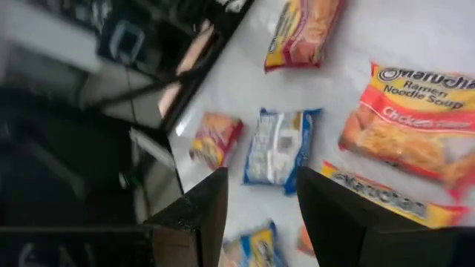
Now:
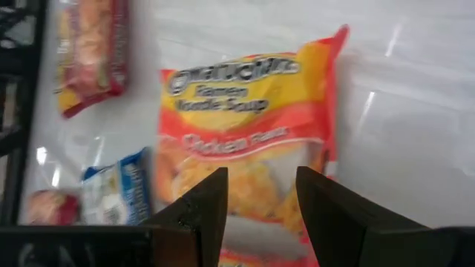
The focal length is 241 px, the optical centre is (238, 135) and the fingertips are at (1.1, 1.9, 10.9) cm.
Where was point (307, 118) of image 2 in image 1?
out of view
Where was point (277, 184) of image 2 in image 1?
[449, 153]
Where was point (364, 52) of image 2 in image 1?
out of view
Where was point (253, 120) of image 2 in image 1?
[445, 112]
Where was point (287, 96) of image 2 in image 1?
out of view
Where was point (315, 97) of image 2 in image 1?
out of view
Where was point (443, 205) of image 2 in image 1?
out of view
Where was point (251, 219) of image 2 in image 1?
[418, 168]
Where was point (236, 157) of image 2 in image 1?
[423, 130]
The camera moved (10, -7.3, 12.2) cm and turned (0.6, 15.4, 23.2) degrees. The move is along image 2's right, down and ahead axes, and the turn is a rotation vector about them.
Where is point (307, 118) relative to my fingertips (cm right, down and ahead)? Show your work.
Match in image 1: out of view, so can't triangulate
Depth ≈ 13.3 cm
Right of the camera = (x − centre x) × depth ÷ focal length = (307 − 238) × 13.3 ÷ 241 = 3.8 cm
Down from the camera = (y − centre y) × depth ÷ focal length = (118 − 135) × 13.3 ÷ 241 = -0.9 cm
Offset = (right, down, depth) − fingertips = (3.8, -0.9, 13.3) − (1.1, 1.9, 10.9) = (2.7, -2.8, 2.4) cm
Between the fingers? no
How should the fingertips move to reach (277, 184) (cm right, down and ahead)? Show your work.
Match in image 1: (449, 153)
Lens distortion: small
Without the rotation = (449, 153) rotated by (-0.6, -15.4, -23.2) degrees = (348, 93)
Disparity in y = 93 − 184 = -91 px
Pixels from centre = 93 − 135 = -42 px
Depth = (focal length × move down − pixels from centre × move ahead) ÷ disparity = (241 × (-7.3) − (-42) × 12.2) ÷ (-91) = (-1759.3 − (-512.4)) ÷ (-91) = -1246.9 ÷ (-91) = 13.7 cm
Right of the camera = (x − centre x) × depth ÷ focal length = (277 − 238) × 13.7 ÷ 241 = 2.2 cm
Down from the camera = (y − centre y) × depth ÷ focal length = (184 − 135) × 13.7 ÷ 241 = 2.8 cm
Offset = (right, down, depth) − fingertips = (2.2, 2.8, 13.7) − (1.1, 1.9, 10.9) = (1.1, 0.9, 2.8) cm
Between the fingers? no
